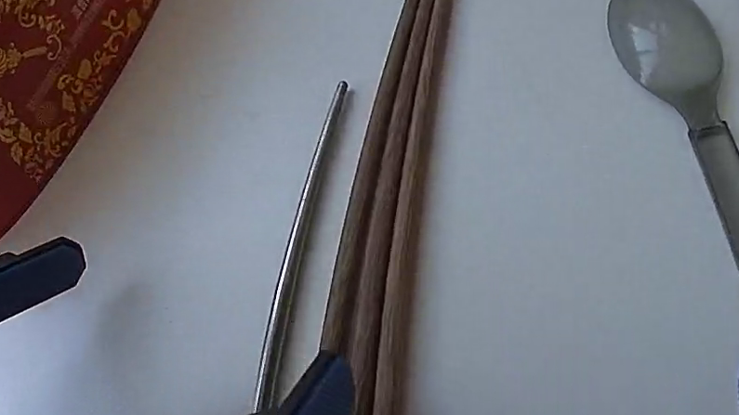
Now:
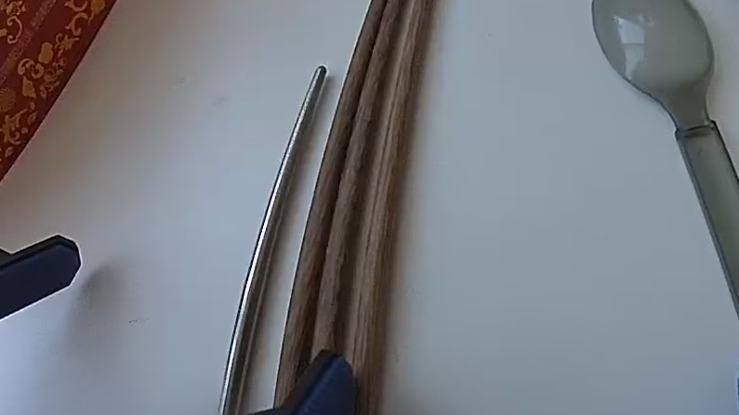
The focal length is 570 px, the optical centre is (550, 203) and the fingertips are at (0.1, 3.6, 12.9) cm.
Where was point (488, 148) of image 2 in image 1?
[509, 153]
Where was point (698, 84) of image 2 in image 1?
[709, 87]
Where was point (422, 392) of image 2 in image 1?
[444, 388]
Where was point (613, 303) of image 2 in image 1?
[629, 294]
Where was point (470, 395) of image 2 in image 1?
[490, 389]
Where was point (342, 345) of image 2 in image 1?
[372, 343]
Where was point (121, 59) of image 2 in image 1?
[155, 76]
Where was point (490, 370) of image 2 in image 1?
[509, 365]
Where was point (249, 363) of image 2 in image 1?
[282, 361]
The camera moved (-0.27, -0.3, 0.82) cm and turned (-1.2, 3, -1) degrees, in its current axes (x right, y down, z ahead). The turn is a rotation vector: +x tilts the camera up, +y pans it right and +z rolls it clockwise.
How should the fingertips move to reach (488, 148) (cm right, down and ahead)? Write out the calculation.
In image 1: (509, 153)
Lens distortion: small
With the camera's turn undone = (509, 153) rotated by (1.2, -3, 1) degrees = (480, 140)
Parallax in x = 480 - 488 = -8 px, too small to triangulate
Depth ≈ 14.6 cm
Right of the camera = (x - centre x) × depth / focal length = (488 - 550) × 14.6 / 570 = -1.6 cm
Down from the camera = (y - centre y) × depth / focal length = (148 - 203) × 14.6 / 570 = -1.4 cm
From the fingertips = (right, down, depth) - fingertips = (-1.6, -1.4, 14.6) - (0.1, 3.6, 12.9) = (-1.7, -5.0, 1.7) cm
Would closing now pinch that exact spot? no
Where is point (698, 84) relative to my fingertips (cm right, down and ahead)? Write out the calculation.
In image 1: (709, 87)
Lens distortion: small
With the camera's turn undone = (709, 87) rotated by (1.2, -3, 1) degrees = (680, 79)
Parallax in x = 680 - 698 = -18 px
Pixels from centre = 680 - 550 = 130 px
Depth = (focal length × move right - pixels from centre × move ahead) / parallax = (570 × (-0.27) - 130 × 0.82) / (-18) = (-153.9 - 106.6) / (-18) = -260.5 / (-18) = 14.5 cm
Right of the camera ≈ 3.9 cm
Down from the camera ≈ -3.1 cm
From the fingertips = (right, down, depth) - fingertips = (3.9, -3.1, 14.5) - (0.1, 3.6, 12.9) = (3.8, -6.7, 1.6) cm
Would closing now pinch that exact spot? no
